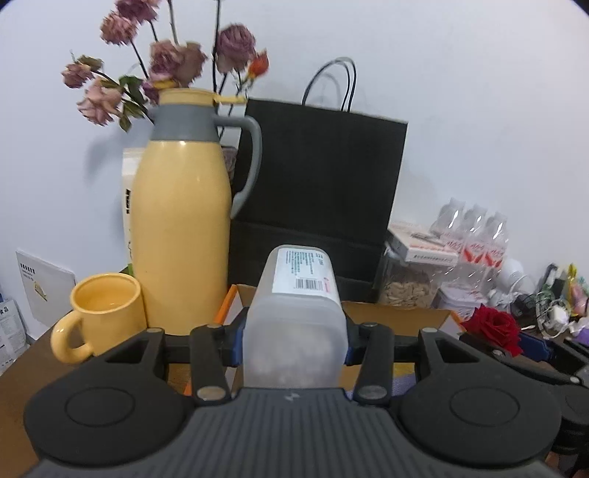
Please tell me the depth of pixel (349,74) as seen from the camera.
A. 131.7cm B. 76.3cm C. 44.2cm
C. 44.2cm
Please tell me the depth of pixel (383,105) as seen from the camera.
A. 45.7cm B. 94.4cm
A. 45.7cm
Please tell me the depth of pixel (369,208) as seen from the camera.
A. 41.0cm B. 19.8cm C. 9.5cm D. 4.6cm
A. 41.0cm
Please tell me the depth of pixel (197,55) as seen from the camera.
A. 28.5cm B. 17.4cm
A. 28.5cm
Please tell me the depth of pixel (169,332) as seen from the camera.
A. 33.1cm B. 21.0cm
A. 33.1cm
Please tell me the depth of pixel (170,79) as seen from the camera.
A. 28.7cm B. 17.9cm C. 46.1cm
A. 28.7cm
